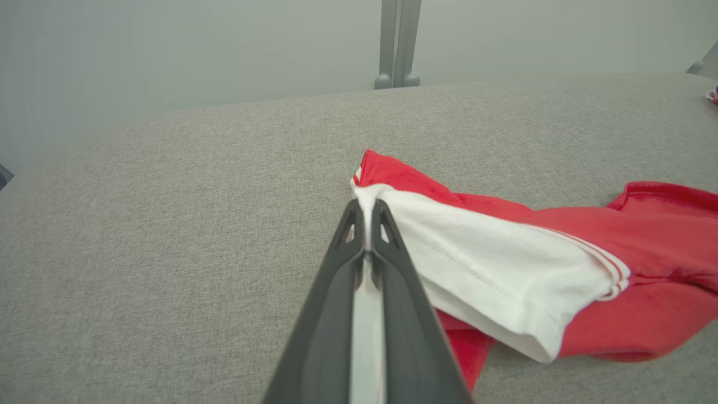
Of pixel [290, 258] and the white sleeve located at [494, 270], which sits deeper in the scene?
pixel [290, 258]
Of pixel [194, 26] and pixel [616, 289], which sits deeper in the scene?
pixel [194, 26]
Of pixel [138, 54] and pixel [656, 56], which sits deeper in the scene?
pixel [656, 56]
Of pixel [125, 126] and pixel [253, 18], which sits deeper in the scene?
pixel [253, 18]
